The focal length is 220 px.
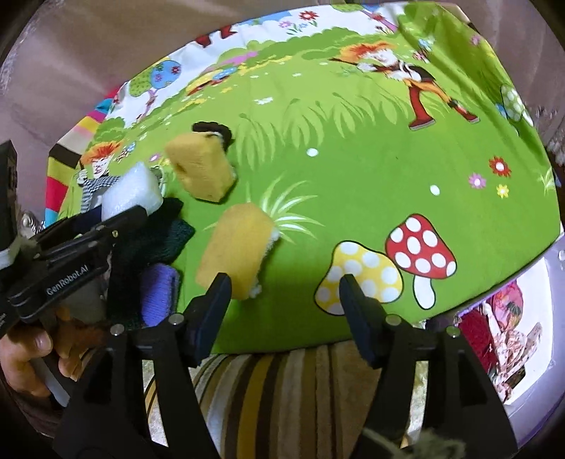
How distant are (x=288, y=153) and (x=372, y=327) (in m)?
0.179

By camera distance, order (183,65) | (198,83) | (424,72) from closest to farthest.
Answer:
(424,72) → (198,83) → (183,65)

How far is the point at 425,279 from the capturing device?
13.1 cm

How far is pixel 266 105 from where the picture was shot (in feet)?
0.839

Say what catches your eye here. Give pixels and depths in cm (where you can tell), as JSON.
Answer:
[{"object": "white underside", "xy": [273, 236], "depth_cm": 15.7}, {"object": "striped cushion", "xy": [283, 388], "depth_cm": 10.1}, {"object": "green cartoon cloth", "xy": [352, 159], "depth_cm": 18.8}, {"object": "purple box", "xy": [530, 353]}, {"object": "purple knit", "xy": [159, 292], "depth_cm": 15.9}]

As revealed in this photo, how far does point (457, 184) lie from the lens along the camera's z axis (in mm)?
151

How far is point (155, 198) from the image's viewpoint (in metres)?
0.160

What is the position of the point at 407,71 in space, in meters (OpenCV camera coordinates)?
(0.182, -0.222, 0.230)

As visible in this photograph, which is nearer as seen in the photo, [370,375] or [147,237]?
[370,375]

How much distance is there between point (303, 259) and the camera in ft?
0.534

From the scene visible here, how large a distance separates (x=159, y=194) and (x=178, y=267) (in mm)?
73

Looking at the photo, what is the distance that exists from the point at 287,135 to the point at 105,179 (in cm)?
22.8

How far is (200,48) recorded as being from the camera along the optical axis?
0.386 metres

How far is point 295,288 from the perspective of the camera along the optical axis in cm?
15.5

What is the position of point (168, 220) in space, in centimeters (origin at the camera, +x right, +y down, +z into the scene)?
(-12.1, 0.0, 20.2)

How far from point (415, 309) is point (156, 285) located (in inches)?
8.22

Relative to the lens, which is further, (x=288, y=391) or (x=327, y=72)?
(x=327, y=72)

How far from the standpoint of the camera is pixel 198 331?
2.80 inches
